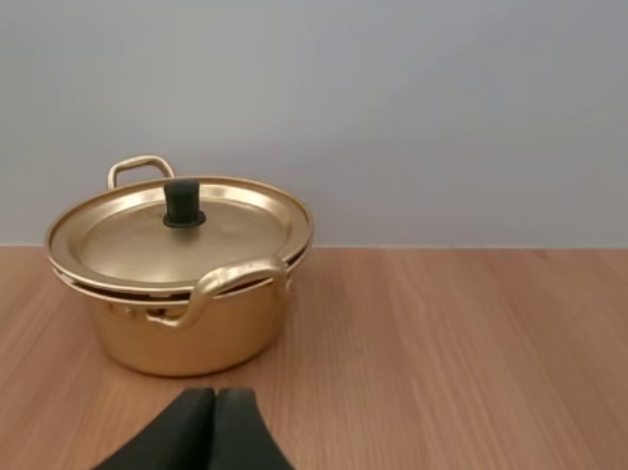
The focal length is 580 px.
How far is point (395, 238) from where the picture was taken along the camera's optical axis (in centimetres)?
50.6

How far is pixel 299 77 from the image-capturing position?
17.40 inches

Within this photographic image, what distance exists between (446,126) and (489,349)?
18.0 cm

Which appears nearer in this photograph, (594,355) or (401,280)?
(594,355)

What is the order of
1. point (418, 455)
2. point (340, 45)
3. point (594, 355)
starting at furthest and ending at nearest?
point (340, 45)
point (594, 355)
point (418, 455)

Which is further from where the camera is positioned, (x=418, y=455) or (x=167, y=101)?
(x=167, y=101)

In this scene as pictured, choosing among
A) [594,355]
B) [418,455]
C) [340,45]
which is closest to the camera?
[418,455]

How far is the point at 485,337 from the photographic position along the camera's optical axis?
38.8 centimetres

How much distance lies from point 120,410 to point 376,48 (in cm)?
30.6

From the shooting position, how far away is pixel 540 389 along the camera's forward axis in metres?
0.342

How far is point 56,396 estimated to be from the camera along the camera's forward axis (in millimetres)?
328

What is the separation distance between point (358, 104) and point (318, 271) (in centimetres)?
13.5

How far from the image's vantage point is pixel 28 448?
0.292 metres

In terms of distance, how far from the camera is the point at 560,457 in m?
0.296

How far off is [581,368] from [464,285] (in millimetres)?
111

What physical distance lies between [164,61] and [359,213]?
19.8 centimetres

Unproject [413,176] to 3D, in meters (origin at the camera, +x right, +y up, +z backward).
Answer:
(0.080, 0.047, -0.479)

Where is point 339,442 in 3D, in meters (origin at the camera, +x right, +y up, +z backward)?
(0.013, -0.110, -0.301)

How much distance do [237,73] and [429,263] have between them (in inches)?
8.51

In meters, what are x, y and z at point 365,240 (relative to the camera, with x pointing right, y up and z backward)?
(0.045, -0.005, -0.507)

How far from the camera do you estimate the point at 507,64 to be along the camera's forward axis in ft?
1.441

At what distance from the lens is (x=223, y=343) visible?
33.2 cm
